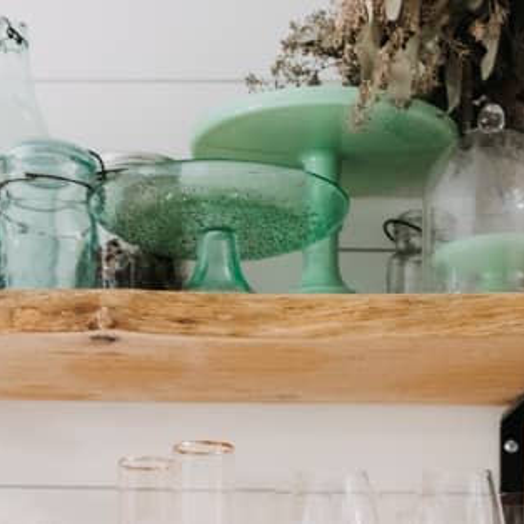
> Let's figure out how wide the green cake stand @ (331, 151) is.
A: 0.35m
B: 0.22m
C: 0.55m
B: 0.22m
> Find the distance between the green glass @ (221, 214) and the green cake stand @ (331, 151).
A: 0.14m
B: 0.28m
A: 0.14m
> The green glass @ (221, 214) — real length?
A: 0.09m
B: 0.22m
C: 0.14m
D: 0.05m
B: 0.22m
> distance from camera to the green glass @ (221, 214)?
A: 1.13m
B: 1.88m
B: 1.88m
